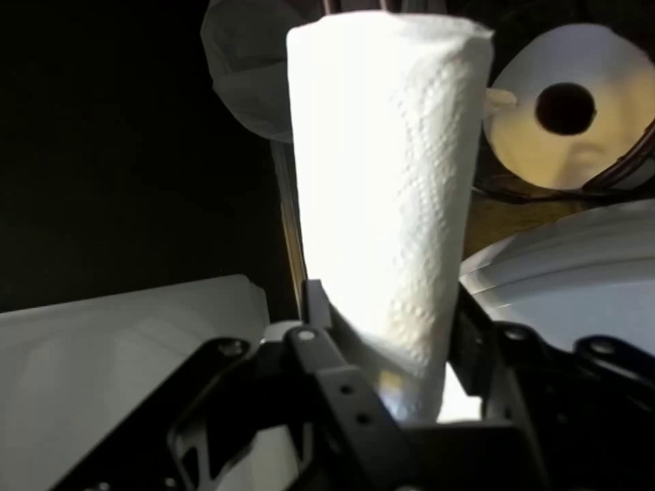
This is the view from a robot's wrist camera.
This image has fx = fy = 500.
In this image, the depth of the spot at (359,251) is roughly thirteen centimetres.
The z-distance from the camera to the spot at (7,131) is fifty centimetres.
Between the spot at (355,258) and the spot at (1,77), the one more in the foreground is the spot at (355,258).
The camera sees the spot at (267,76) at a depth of seventy-one centimetres.
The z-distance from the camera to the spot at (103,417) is thirty-four centimetres.
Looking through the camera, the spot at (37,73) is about fifty-three centimetres away.
